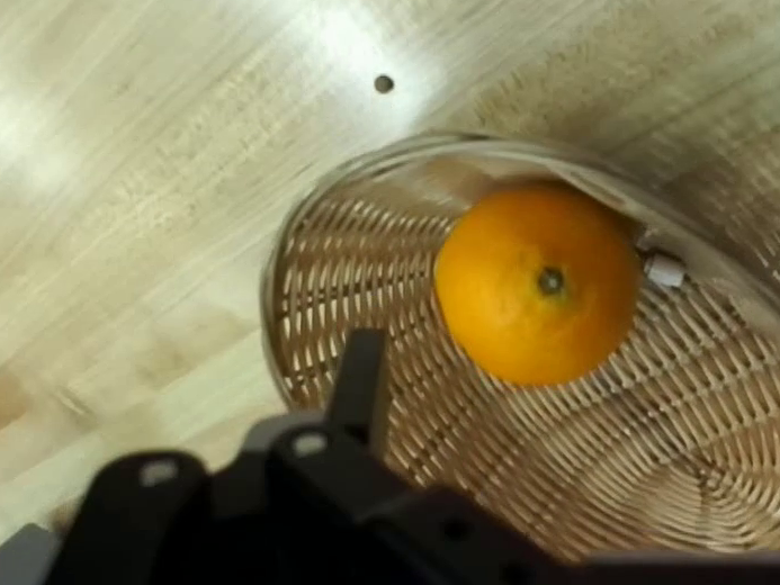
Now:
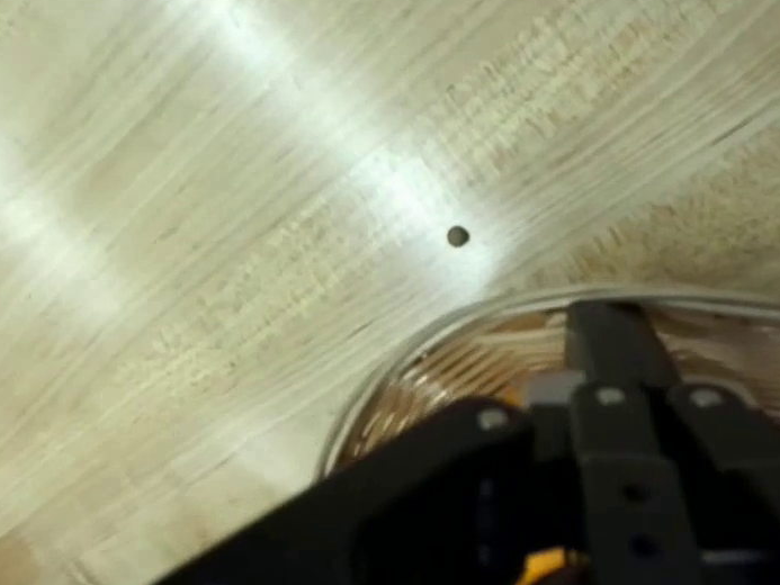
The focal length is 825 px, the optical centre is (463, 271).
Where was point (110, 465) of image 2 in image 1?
[88, 302]
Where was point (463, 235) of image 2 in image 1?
[388, 83]
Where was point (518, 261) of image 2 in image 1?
[436, 104]
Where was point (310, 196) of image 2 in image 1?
[250, 51]
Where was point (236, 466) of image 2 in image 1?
[202, 295]
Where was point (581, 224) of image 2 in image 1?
[488, 70]
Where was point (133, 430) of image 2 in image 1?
[106, 270]
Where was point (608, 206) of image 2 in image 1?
[510, 53]
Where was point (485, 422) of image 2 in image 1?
on the gripper
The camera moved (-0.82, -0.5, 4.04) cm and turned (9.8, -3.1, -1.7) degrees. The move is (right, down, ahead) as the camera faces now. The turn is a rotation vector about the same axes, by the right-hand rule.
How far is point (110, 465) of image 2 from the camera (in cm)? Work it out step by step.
Match in image 1: (88, 302)
Lens distortion: small
With the camera's turn undone = (88, 302) rotated by (-9.8, 3.1, 1.7) degrees = (131, 433)
Disparity in y = 433 − 465 = -32 px
Pixels from centre = 433 − 271 = 162 px
Depth = (focal length × move down − pixels from centre × move ahead) ÷ disparity = (825 × (-0.5) − 162 × 4.04) ÷ (-32) = (-412.5 − 654.48) ÷ (-32) = -1066.98 ÷ (-32) = 33.3 cm
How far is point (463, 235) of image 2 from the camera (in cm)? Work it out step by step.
Match in image 1: (388, 83)
Lens distortion: small
With the camera's turn undone = (388, 83) rotated by (-9.8, 3.1, 1.7) degrees = (438, 226)
Disparity in x = 438 − 463 = -25 px
Pixels from centre = 438 − 463 = -25 px
Depth = (focal length × move right − pixels from centre × move ahead) ÷ disparity = (825 × (-0.82) − (-25) × 4.04) ÷ (-25) = (-676.5 − (-101)) ÷ (-25) = -575.5 ÷ (-25) = 23.0 cm
